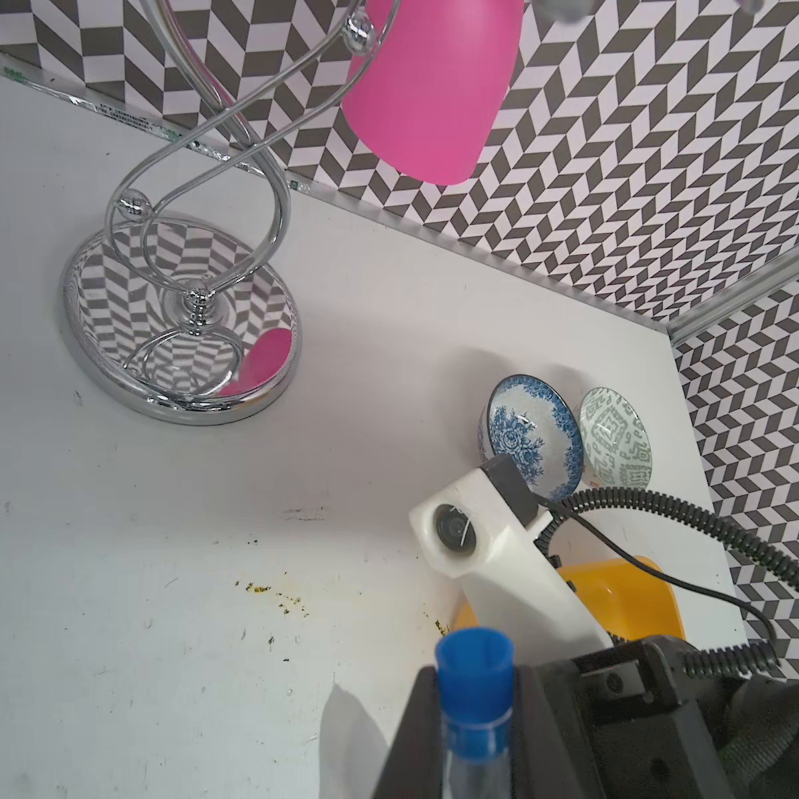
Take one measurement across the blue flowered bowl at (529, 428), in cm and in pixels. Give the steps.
True span ≈ 11.3 cm
Edge pixels: (487, 403), (583, 464)
Span in pixels = √((583 - 487)² + (464 - 403)²) = 114 px
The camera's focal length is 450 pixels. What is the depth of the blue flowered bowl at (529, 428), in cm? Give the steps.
Distance = focal length × true span / span in pixels = 450 × 11.3 / 114 = 44.6 cm
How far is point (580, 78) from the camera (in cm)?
39.3
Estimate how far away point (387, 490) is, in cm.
39.1
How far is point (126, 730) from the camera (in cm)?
25.0
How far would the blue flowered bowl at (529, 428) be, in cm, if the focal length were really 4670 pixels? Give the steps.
Distance = focal length × true span / span in pixels = 4670 × 11.3 / 114 = 462.9 cm
